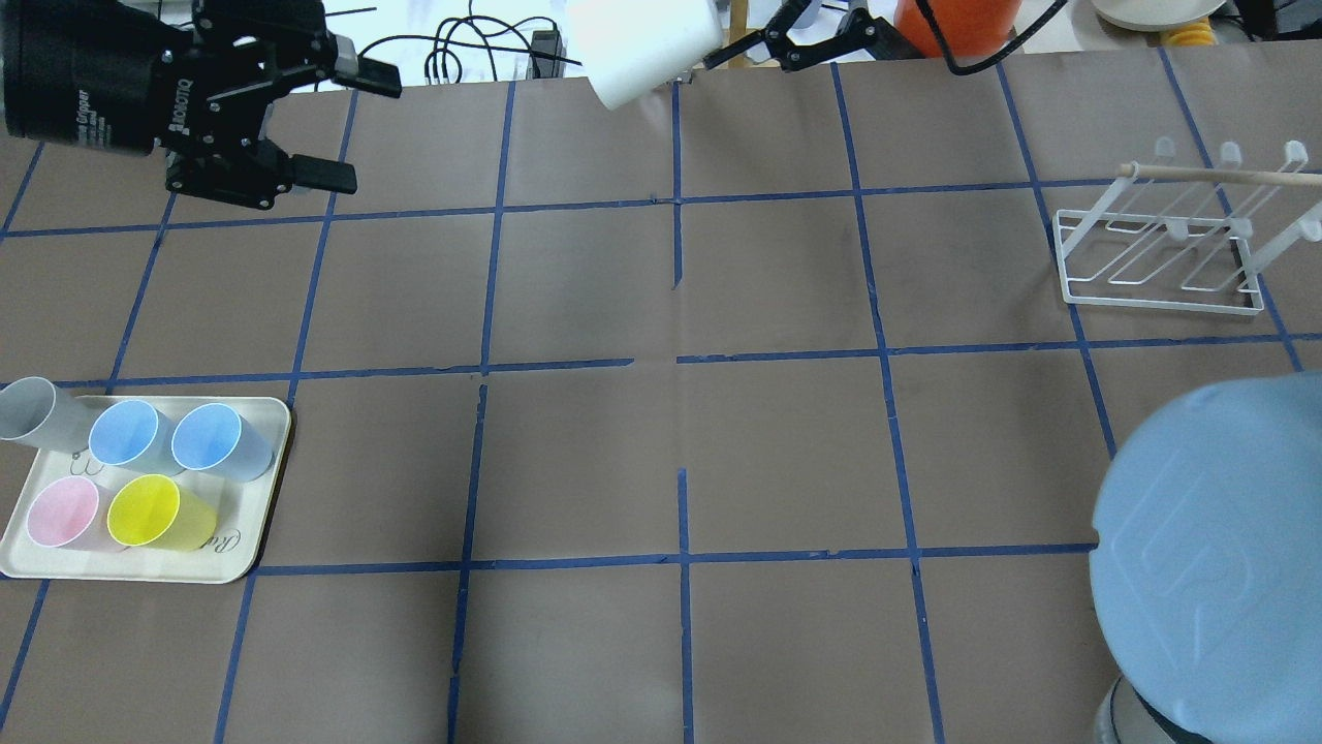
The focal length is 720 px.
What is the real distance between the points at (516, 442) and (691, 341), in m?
0.244
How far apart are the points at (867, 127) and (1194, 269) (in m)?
0.442
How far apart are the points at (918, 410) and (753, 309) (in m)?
0.232
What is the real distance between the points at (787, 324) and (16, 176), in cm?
114.9
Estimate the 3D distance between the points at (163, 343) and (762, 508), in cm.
79.6
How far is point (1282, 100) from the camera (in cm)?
99.6
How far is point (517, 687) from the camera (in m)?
0.742
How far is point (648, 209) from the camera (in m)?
0.983
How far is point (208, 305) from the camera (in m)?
0.954
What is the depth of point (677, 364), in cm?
88.1
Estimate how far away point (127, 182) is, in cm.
105.2
